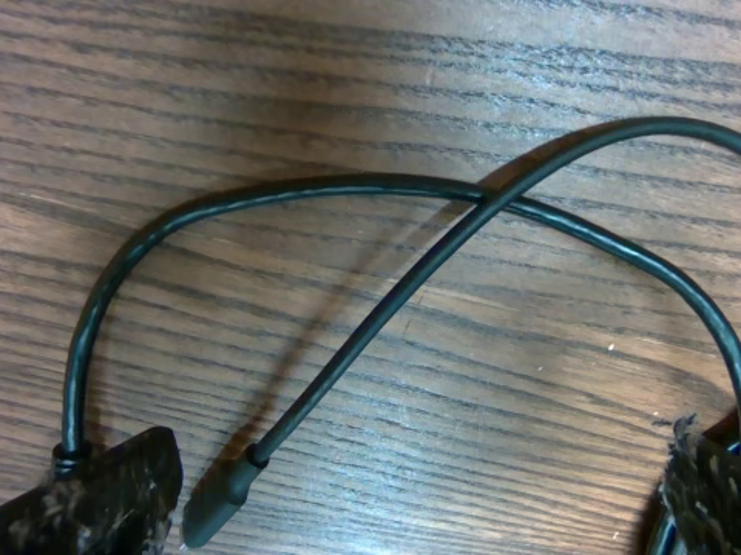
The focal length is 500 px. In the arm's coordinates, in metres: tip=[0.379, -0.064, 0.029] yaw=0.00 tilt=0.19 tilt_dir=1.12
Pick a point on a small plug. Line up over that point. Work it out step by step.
Small plug: pixel (218, 498)
Where the gripper would land: (413, 370)
Gap right in the image ≈ -0.048 m
Gap up in the image ≈ -0.027 m
Image right, in the arm's axes = (cos(yaw), sin(yaw)) = (cos(0.00), sin(0.00)) = (1.000, 0.000)
Image up, in the arm's axes = (-sin(yaw), cos(yaw)) = (0.000, 1.000)
Move = gap right × image right + gap up × image up = -0.048 × (1.000, 0.000) + (-0.027) × (0.000, 1.000) = (-0.048, -0.027) m
New position = tip + move = (0.379, -0.064) + (-0.048, -0.027) = (0.331, -0.091) m
Length of the move = √((-0.048)² + (-0.027)²) = 0.055 m
Lined up before moving (within 0.02 m)? 0.055 ≥ 0.02, so no
